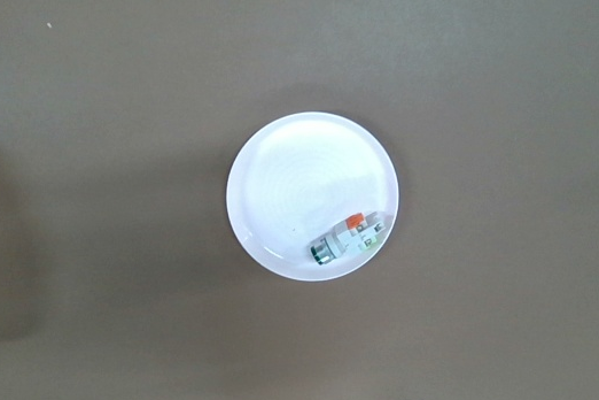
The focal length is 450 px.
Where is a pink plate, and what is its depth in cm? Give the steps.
Pixel: (287, 168)
Endpoints: (226, 196), (398, 196)
Apparent size = 398 - 226 = 172 px
Actual size: about 17.9 cm
Depth = focal length * actual size / apparent size = 450 * 17.9 / 172 = 46.8 cm
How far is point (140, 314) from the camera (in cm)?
53.8
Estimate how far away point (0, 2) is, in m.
0.43
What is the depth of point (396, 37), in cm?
42.7
